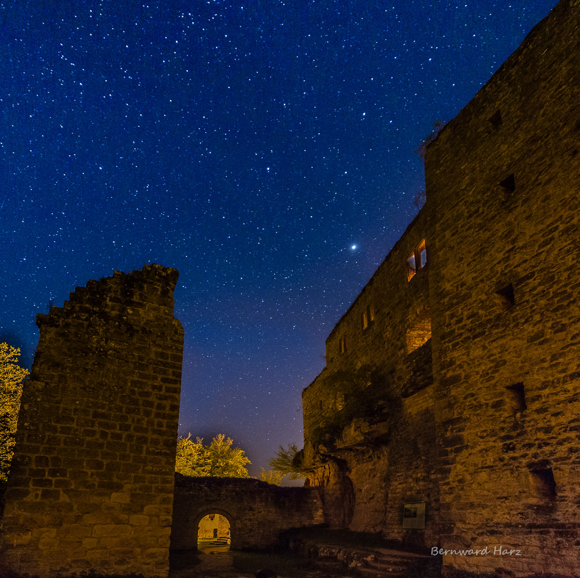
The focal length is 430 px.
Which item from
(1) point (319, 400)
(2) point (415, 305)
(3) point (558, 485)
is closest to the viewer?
(3) point (558, 485)

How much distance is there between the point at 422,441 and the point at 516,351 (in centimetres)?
610

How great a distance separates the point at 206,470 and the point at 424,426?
31750mm

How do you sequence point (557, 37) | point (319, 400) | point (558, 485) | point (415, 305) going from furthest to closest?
point (319, 400) → point (415, 305) → point (557, 37) → point (558, 485)

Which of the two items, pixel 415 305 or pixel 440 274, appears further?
pixel 415 305

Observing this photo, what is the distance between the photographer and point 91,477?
648cm

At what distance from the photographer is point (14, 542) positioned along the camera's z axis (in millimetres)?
5738

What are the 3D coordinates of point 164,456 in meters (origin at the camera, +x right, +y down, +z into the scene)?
(-2.10, 2.80, 7.22)

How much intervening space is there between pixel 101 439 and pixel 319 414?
16.8 m

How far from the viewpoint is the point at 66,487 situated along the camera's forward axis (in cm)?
625

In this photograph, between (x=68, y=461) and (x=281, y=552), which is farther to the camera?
(x=281, y=552)

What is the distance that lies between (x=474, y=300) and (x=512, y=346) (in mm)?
1304

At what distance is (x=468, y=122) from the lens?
9539 mm

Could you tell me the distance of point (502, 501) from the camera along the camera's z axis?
22.2ft

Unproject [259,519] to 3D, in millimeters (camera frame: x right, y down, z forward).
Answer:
(-1341, 10154, 19062)

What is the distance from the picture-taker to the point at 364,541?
13375 mm

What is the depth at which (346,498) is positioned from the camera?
58.9 ft

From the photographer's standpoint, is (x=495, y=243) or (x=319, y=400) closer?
(x=495, y=243)

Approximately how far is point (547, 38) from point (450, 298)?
197 inches

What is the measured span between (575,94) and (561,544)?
6717 mm

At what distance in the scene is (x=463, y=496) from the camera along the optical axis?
7480 mm

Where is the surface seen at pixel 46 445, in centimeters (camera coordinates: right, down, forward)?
(-353, 226, 628)

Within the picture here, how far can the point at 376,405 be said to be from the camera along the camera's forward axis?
15047 millimetres
